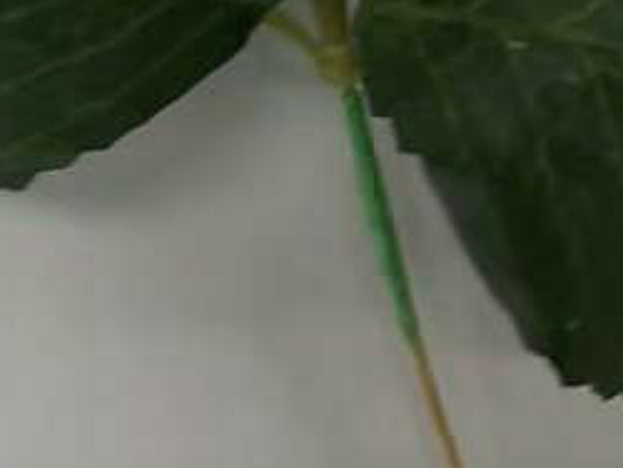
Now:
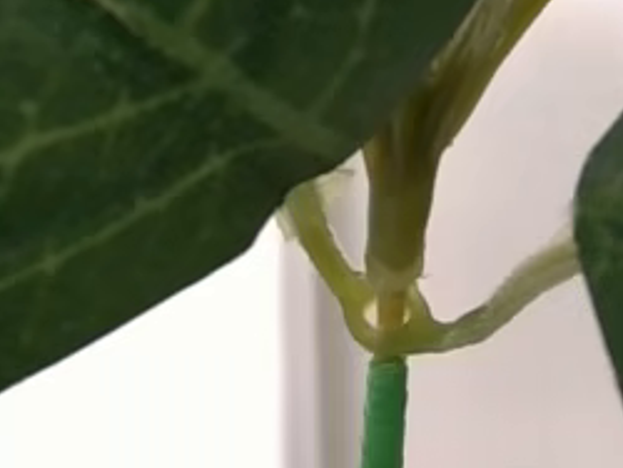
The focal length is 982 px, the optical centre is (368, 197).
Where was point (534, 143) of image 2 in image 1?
out of view
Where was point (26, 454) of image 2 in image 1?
out of view
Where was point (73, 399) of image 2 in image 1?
out of view
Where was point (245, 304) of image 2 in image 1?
out of view
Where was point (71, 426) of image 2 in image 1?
out of view
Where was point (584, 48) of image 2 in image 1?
out of view
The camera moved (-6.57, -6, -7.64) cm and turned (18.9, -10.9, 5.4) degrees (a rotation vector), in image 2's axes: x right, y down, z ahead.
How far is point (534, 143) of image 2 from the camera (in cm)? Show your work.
Match in image 1: out of view, so can't triangulate
Depth by eye ~ 23.8 cm
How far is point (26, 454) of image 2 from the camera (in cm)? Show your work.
Match in image 1: out of view, so can't triangulate
Depth by eye ~ 23.7 cm
